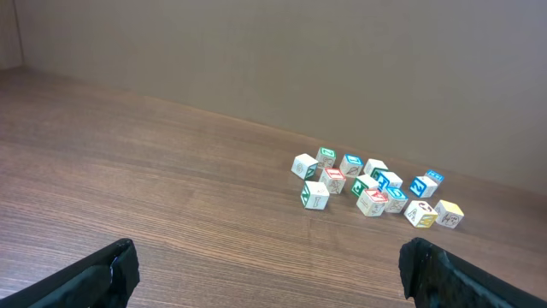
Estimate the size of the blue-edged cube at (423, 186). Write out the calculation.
Actual size ≈ 4.2 cm
Endpoints: (414, 180), (433, 194)
Apparent size = √((433 - 414)² + (194 - 180)²) = 24 px
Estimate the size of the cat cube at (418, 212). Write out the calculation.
Actual size ≈ 4.2 cm
Endpoints: (409, 204), (430, 224)
Apparent size = √((430 - 409)² + (224 - 204)²) = 29 px
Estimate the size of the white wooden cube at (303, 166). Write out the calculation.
Actual size ≈ 4.1 cm
Endpoints: (300, 177), (308, 154)
Apparent size = √((308 - 300)² + (177 - 154)²) = 24 px
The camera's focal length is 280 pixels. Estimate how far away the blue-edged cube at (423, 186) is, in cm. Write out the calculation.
Depth = focal length × actual size / apparent size = 280 × 4.2 / 24 = 49.0 cm
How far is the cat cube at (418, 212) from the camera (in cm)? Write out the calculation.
Depth = focal length × actual size / apparent size = 280 × 4.2 / 29 = 40.6 cm
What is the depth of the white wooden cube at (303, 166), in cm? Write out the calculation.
Depth = focal length × actual size / apparent size = 280 × 4.1 / 24 = 47.8 cm
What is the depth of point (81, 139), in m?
0.415
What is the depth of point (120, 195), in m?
0.336
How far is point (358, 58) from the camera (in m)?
0.551
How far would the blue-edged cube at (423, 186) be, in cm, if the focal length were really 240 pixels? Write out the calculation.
Depth = focal length × actual size / apparent size = 240 × 4.2 / 24 = 42.0 cm
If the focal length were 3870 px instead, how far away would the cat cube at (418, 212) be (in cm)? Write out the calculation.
Depth = focal length × actual size / apparent size = 3870 × 4.2 / 29 = 560.5 cm
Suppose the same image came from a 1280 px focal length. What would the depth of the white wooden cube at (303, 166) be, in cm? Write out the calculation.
Depth = focal length × actual size / apparent size = 1280 × 4.1 / 24 = 218.7 cm
